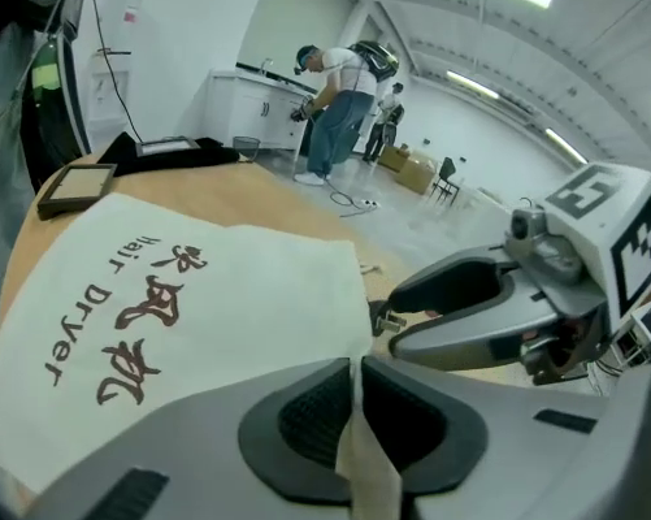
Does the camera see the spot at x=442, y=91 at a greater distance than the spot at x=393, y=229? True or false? True
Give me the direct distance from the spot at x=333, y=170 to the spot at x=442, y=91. 13.1 feet
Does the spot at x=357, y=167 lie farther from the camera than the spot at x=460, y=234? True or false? True
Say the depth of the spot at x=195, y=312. 0.5 feet
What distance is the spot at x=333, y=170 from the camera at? 7.8 feet
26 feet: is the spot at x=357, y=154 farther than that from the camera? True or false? False
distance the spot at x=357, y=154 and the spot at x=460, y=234 9.7 feet
